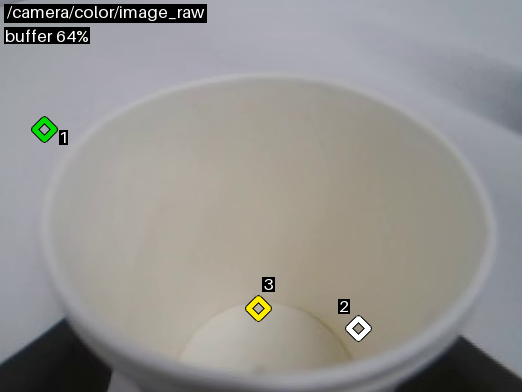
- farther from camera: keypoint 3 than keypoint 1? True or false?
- False
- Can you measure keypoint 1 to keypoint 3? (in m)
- 0.146 meters
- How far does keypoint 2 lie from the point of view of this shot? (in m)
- 0.137 meters
